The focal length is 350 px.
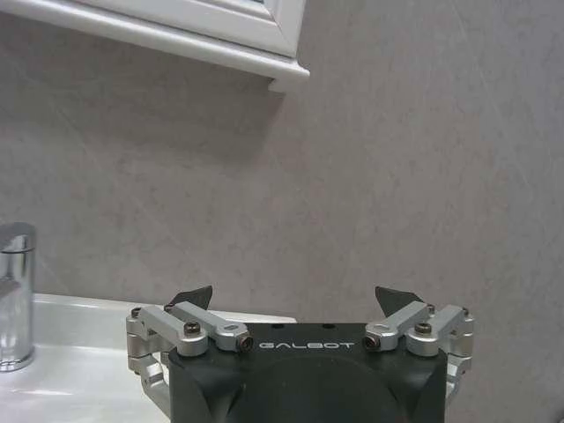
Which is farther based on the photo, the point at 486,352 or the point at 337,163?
the point at 486,352

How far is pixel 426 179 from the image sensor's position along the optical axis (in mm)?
622

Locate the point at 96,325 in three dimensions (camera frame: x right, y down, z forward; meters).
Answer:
(-0.278, 0.171, 0.527)

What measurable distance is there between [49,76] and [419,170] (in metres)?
0.599

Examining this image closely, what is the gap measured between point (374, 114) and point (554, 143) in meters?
0.391

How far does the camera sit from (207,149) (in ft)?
1.746

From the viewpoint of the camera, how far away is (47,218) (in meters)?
0.510

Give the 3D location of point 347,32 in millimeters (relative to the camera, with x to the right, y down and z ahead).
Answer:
(110, -286, 537)

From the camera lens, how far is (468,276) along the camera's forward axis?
0.685m

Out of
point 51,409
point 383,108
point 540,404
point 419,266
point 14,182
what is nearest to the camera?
point 51,409

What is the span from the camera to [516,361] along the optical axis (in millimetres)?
757

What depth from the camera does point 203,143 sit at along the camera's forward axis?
0.529 metres

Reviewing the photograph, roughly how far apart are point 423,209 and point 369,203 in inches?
4.34

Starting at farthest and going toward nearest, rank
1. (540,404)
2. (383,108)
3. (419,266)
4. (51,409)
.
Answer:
(540,404)
(419,266)
(383,108)
(51,409)

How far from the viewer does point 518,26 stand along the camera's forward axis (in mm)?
600

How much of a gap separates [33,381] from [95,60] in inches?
17.41

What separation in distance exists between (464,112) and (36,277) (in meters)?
0.763

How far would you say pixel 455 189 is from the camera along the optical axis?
0.639 m

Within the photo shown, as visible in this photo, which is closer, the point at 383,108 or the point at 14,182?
the point at 14,182

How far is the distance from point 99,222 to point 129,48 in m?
0.259

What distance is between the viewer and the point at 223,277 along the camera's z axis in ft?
1.904

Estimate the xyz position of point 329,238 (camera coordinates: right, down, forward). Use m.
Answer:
(0.091, 0.042, 0.606)

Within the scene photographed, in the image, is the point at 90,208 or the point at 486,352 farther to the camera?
the point at 486,352
